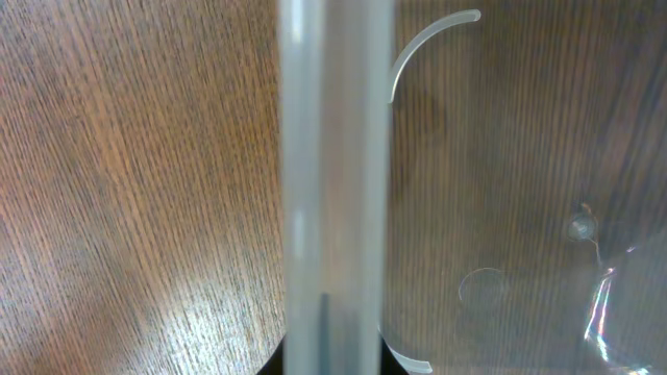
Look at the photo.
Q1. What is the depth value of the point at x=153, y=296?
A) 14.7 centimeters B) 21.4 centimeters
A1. A

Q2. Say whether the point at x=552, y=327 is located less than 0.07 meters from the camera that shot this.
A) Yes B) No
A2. B

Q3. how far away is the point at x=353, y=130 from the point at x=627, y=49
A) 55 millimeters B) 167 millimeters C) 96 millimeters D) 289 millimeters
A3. C

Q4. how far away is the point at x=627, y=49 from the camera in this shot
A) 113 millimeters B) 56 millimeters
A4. A

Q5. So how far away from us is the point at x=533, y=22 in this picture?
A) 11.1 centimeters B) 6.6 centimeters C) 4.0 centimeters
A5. A

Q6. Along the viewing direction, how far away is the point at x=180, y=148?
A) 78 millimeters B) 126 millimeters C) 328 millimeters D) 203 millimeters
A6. B

